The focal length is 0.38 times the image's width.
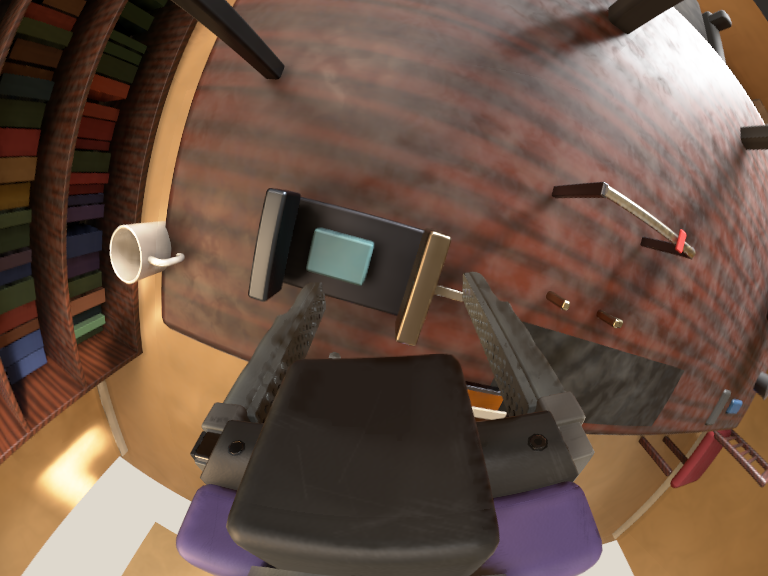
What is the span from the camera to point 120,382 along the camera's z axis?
4.898ft

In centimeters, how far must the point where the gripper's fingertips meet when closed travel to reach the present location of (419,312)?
15.0

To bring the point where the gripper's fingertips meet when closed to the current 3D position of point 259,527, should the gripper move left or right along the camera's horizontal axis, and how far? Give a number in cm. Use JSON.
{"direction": "left", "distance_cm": 1.9}

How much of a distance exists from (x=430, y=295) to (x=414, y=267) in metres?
0.042

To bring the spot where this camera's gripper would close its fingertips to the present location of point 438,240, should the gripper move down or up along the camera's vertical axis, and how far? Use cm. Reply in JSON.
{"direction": "up", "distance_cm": 5.0}

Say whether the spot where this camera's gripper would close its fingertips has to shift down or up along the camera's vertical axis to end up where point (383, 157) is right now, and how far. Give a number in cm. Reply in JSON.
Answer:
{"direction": "up", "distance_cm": 16.4}

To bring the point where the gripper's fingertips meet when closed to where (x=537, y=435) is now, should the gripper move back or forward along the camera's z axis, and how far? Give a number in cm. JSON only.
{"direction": "back", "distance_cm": 11.7}

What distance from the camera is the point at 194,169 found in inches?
13.75

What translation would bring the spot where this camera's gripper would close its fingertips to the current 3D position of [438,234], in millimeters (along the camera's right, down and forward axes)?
(50, -56, 122)

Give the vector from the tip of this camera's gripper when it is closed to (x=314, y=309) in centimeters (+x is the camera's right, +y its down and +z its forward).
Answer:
(-4.1, 1.0, -2.1)

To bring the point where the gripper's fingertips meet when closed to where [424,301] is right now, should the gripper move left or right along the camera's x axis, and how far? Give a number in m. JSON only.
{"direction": "right", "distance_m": 0.038}

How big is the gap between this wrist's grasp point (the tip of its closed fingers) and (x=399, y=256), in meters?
0.203

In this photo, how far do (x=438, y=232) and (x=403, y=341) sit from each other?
0.125 m

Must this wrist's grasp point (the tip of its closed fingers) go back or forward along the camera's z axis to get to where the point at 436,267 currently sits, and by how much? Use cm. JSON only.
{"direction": "forward", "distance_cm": 13.0}

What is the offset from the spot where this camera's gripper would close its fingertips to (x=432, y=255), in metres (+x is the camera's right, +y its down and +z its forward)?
(0.045, -0.035, 0.127)

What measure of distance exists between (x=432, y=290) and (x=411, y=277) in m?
0.036

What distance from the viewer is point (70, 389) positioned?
2.647ft

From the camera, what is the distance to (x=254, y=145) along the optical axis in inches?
13.38

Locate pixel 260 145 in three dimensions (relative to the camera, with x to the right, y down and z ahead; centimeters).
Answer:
(-16.8, -19.3, 34.0)

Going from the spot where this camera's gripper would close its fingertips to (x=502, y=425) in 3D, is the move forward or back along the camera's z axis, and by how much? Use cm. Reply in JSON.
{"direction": "back", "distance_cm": 11.2}
